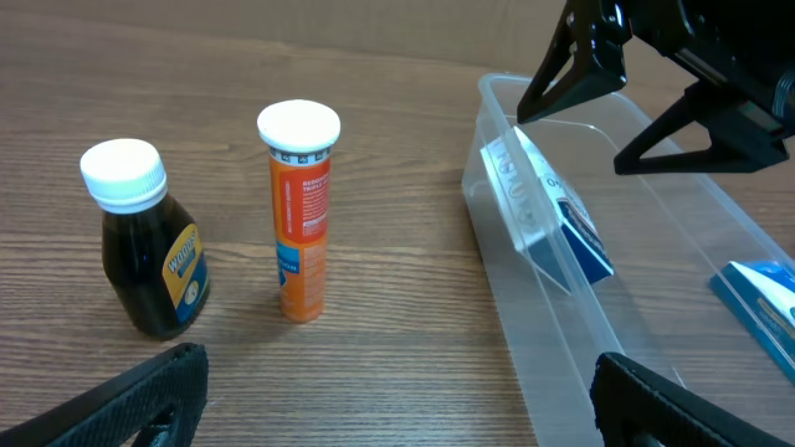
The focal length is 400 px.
(1) If the wrist camera were remounted upside down, on which side of the gripper would the bottle at (x=153, y=253) show up in its photos, left or right?
(a) left
(b) right
Solution: b
(2) After rotating the picture half a turn, is the bottle at (x=153, y=253) on the left or right of the small cylinder at (x=296, y=123)?
(a) left
(b) right
Solution: b
